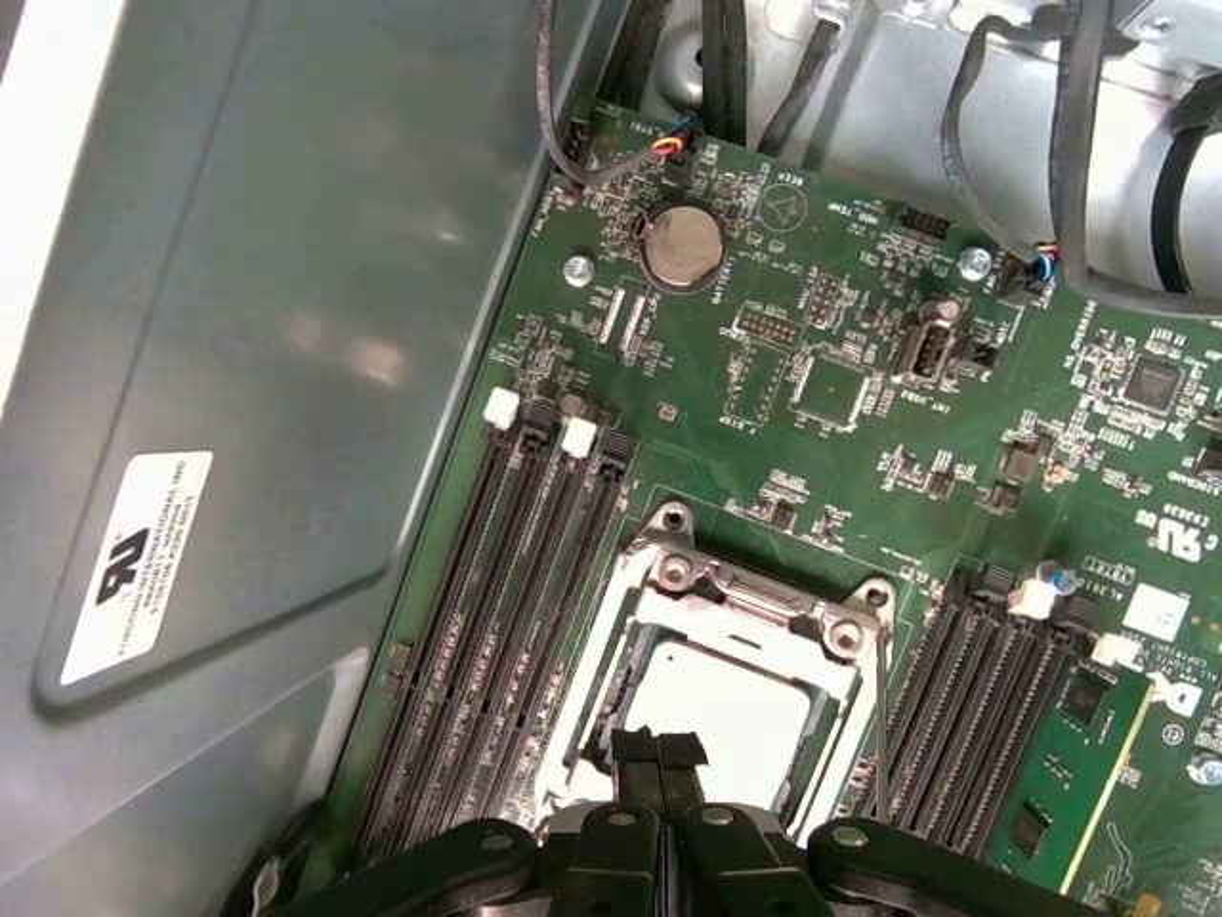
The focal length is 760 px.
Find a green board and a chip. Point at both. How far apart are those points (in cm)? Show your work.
Green board: at (757, 390), depth: about 19.6 cm
Chip: at (1152, 386), depth: about 18.7 cm
Offset in the image plane: about 9.8 cm
Depth offset = 19.6 - 18.7 = 0.9 cm
Total distance = sqrt(offset in the image plane^2 + depth offset^2) = sqrt(9.8^2 + 0.9^2) = 9.8 cm
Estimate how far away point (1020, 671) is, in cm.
18.8
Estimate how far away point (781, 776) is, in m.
0.192
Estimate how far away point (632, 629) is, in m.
0.198
